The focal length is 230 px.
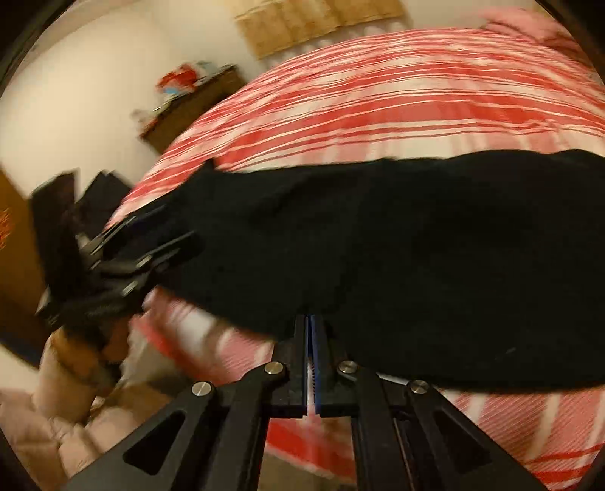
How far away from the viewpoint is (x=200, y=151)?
41.5 centimetres

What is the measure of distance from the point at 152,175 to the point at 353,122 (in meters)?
0.568

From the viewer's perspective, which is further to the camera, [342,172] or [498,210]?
[342,172]

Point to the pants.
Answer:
[416,246]

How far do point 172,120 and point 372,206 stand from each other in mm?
2048

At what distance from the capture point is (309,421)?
98 mm

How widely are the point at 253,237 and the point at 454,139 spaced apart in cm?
17.0

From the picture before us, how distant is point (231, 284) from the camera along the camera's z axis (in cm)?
15.9

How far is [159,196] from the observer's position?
0.381 meters

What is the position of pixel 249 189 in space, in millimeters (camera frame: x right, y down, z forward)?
(-49, -64, 199)

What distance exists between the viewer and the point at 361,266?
117 mm

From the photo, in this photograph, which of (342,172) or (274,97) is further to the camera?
(274,97)

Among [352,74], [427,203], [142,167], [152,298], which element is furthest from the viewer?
[142,167]

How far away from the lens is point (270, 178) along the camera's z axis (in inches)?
7.63

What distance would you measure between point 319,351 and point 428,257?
0.067 m

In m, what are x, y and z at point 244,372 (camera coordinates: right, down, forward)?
(-0.037, 0.070, 0.130)

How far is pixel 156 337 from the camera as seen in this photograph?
0.194m

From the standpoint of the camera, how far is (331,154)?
18.4 cm
